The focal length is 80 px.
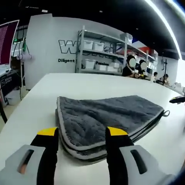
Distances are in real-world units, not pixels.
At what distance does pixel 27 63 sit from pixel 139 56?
15.959ft

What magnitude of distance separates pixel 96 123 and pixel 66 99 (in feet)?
0.341

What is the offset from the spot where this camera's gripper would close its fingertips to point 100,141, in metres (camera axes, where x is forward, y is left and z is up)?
(0.005, -0.035, -0.036)

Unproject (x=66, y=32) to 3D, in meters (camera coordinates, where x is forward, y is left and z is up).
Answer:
(2.022, 0.778, 1.951)

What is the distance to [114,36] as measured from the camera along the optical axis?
105.57 inches

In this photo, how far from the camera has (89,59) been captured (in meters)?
2.218

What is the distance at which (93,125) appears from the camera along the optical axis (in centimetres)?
15.3

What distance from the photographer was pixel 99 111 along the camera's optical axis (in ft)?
0.682

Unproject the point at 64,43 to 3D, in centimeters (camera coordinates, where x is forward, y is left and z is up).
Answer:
(215.8, 84.0, 157.8)

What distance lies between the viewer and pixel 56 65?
2335mm

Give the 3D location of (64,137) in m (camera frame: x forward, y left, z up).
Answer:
(0.112, 0.044, -0.072)

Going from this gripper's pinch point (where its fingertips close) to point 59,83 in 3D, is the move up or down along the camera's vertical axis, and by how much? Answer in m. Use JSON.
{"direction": "up", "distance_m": 0.115}

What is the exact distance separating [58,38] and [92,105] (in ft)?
8.842

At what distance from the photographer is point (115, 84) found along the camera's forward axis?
0.669 m

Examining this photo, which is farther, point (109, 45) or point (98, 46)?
point (109, 45)

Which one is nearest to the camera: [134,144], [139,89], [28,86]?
[134,144]

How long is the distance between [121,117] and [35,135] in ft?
0.701

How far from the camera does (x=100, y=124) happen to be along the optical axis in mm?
165

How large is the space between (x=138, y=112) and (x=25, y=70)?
2.843 m

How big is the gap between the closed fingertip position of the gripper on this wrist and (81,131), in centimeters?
2.2

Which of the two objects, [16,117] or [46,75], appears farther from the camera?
[46,75]

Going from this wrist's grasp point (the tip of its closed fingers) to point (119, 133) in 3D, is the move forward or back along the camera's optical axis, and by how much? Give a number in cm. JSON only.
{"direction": "back", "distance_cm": 3.6}

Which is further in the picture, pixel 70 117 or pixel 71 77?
pixel 71 77

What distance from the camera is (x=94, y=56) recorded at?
2.692 m

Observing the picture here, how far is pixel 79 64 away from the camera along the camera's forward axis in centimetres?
202.4

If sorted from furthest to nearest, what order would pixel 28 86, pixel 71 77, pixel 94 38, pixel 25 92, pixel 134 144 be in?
pixel 94 38 → pixel 28 86 → pixel 25 92 → pixel 71 77 → pixel 134 144

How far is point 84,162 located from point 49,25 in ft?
9.953
